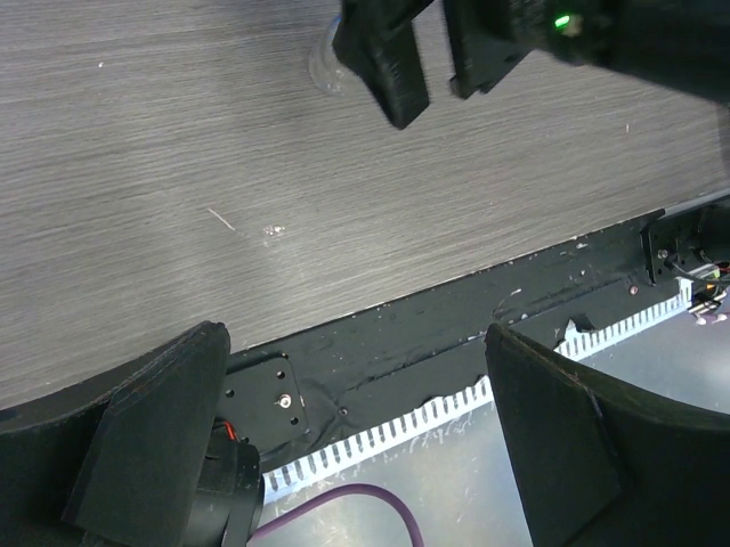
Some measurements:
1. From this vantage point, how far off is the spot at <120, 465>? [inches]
It's roughly 3.2 inches from the lens.
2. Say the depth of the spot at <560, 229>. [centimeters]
The spot at <560, 229> sits about 45.1 centimeters away.
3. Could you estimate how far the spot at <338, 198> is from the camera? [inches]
Maybe 14.2 inches.
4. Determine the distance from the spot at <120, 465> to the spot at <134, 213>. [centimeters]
approx 26.5 centimeters
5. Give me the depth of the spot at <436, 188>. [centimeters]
The camera is 39.4 centimeters from the spot at <436, 188>.
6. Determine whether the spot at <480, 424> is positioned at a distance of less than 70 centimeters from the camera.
yes
